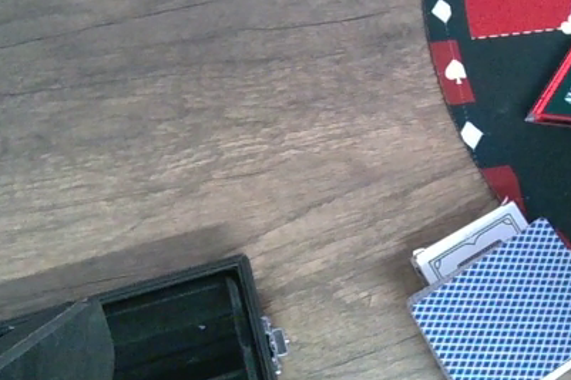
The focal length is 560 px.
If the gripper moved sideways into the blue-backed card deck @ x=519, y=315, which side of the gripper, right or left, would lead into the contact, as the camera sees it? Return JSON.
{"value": "right"}

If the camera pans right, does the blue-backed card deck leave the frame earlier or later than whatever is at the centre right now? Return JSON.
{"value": "later"}

